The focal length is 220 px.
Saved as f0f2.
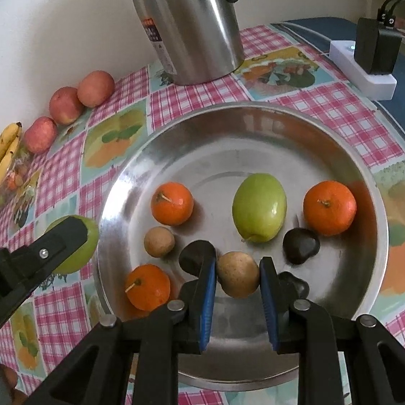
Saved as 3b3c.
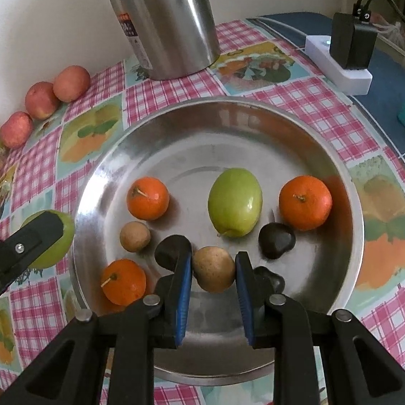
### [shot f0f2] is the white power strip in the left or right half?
right

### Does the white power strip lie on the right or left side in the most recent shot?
right

